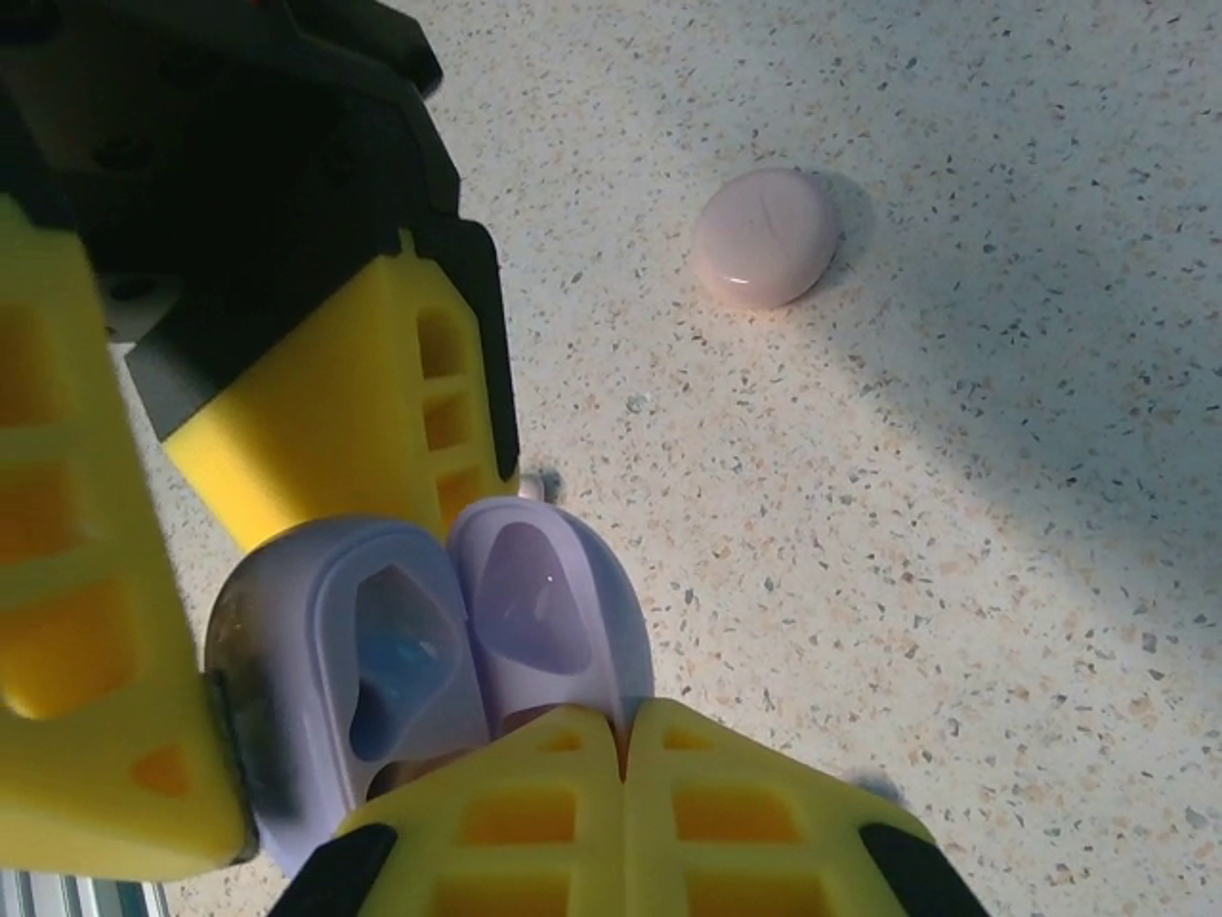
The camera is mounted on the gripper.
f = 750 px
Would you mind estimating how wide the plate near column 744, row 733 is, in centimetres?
This image doesn't seem to have a plate in it.
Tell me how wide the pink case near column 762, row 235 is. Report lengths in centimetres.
Somewhere near 5.1 cm.
